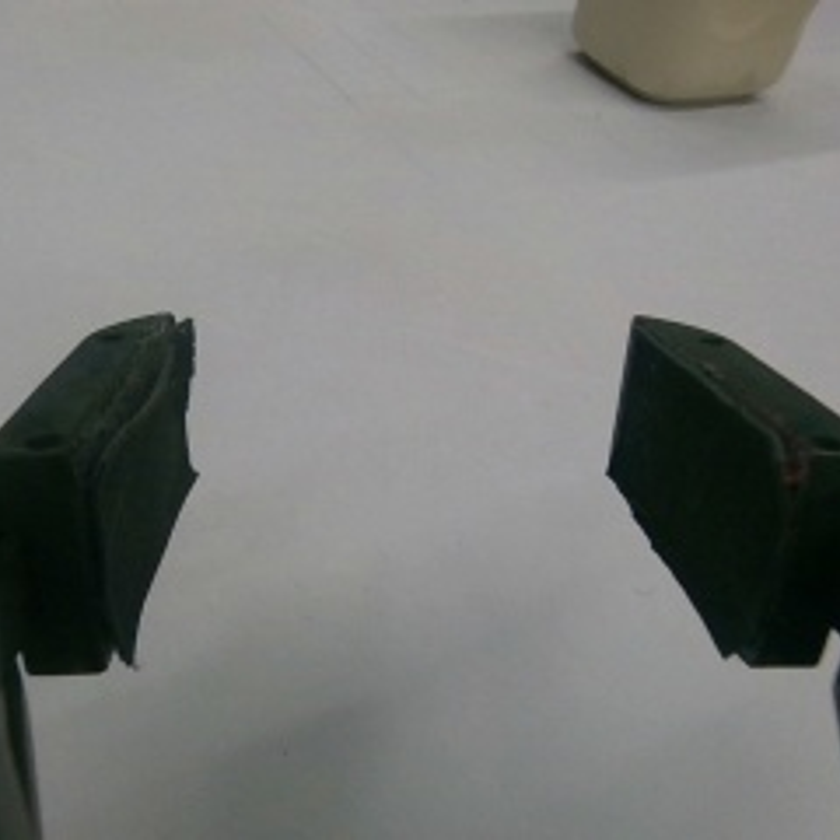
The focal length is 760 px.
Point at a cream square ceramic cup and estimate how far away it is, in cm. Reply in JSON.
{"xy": [691, 50], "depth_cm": 31.2}
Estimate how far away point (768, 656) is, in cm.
8.2
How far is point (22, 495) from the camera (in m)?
0.073
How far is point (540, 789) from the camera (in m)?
0.124
